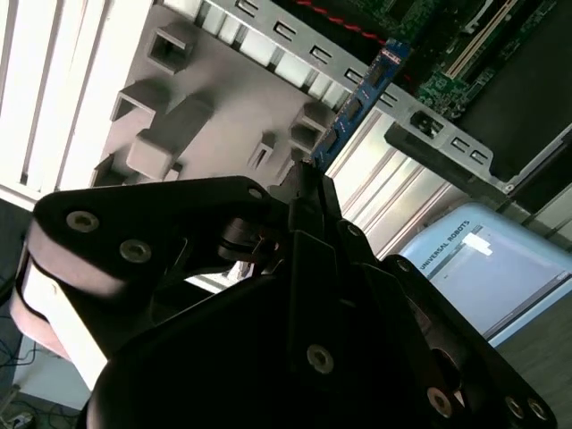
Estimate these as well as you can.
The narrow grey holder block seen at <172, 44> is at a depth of thirty-three centimetres.
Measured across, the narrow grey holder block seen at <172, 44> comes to four centimetres.
